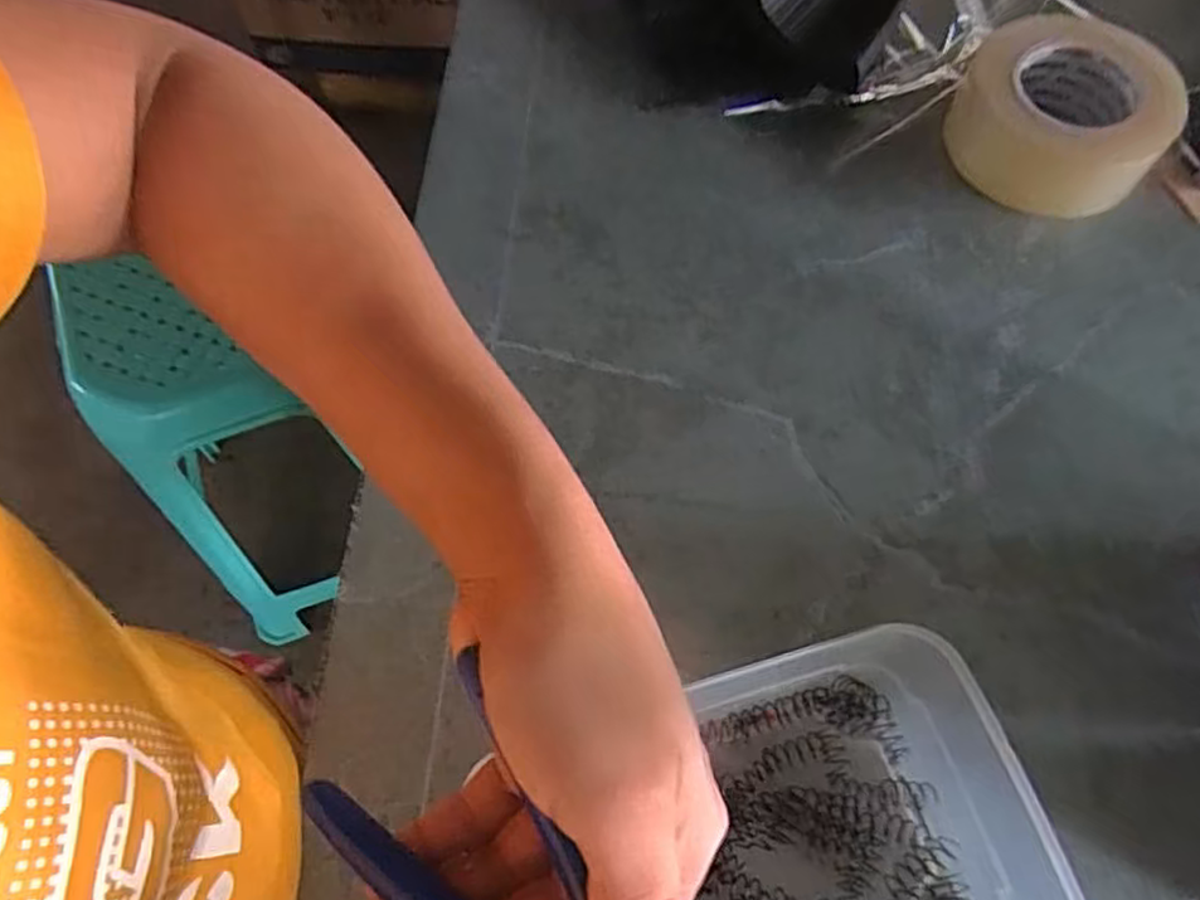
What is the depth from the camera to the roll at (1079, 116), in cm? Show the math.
Opposite edges: (944, 117), (1188, 116)
Real size parallel to the image plane ≈ 16.4 cm
Size in the image = √((1188 - 944)² + (117 - 116)²) = 244 px
Focal length ≈ 820 px
Depth = focal length · real size / size in the image = 820 · 16.4 / 244 = 55.1 cm
